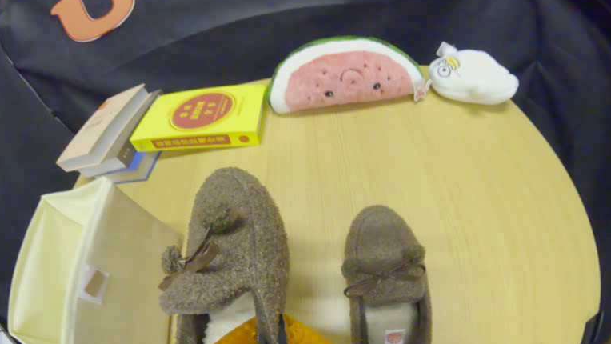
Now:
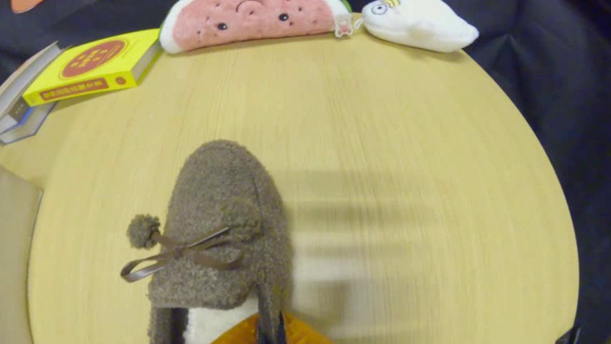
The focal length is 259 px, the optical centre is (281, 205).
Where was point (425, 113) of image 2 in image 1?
[488, 165]
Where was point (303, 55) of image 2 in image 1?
[394, 120]
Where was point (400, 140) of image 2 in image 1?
[477, 190]
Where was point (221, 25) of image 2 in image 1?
[328, 92]
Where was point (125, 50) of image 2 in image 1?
[236, 107]
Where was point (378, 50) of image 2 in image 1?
[445, 109]
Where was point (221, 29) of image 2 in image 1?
[328, 96]
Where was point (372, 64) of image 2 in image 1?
[445, 125]
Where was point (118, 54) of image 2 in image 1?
[231, 111]
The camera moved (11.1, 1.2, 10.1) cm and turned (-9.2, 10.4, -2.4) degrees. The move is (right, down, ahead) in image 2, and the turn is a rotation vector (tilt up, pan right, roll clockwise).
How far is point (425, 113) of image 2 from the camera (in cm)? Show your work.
In image 1: (488, 165)
Lens distortion: too large to triangulate
Depth by eye ~ 26.4 cm
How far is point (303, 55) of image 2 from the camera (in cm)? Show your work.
In image 1: (394, 120)
Lens distortion: too large to triangulate
Depth by eye ~ 32.2 cm
